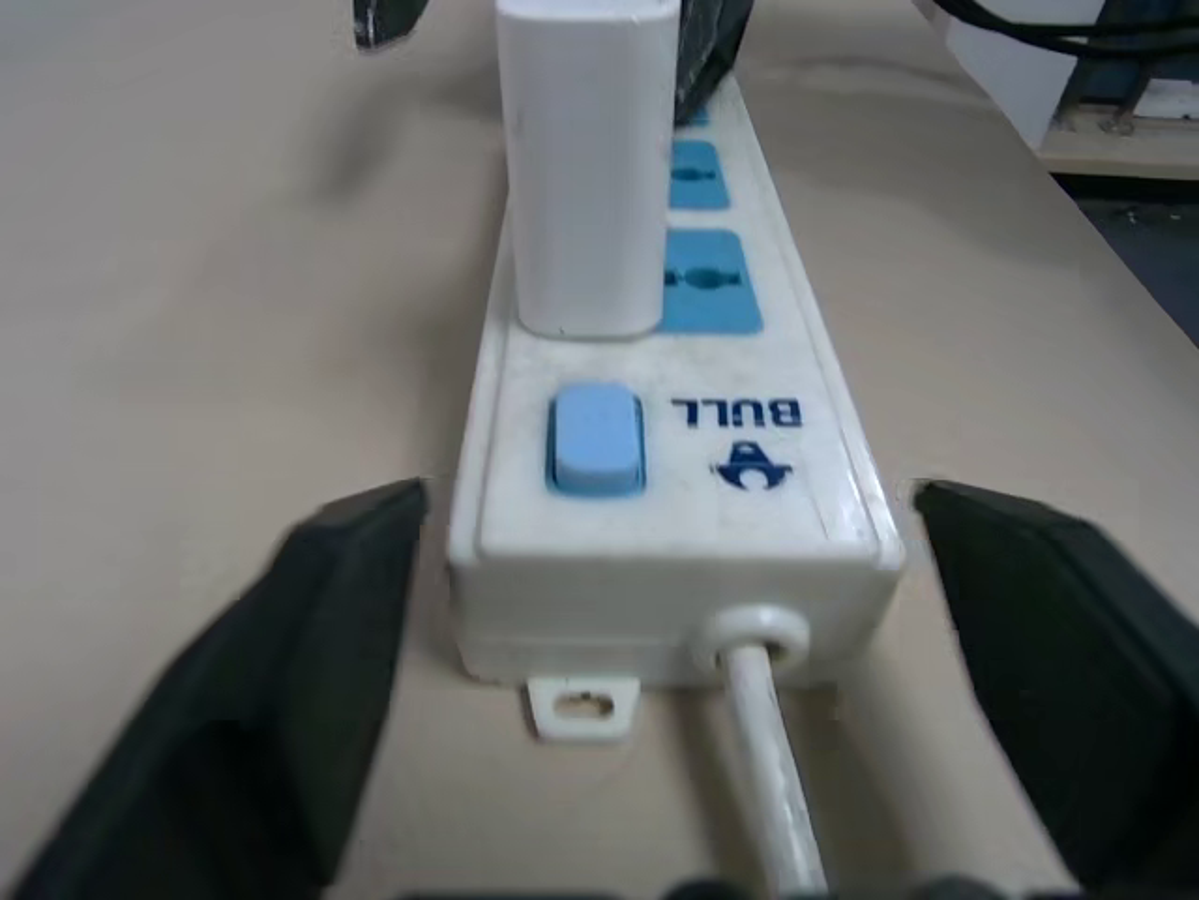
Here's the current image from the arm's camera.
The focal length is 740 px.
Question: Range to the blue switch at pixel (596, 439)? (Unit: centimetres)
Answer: 9.9 centimetres

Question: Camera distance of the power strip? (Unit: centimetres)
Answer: 9.7 centimetres

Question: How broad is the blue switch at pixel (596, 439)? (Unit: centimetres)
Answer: 1.2 centimetres

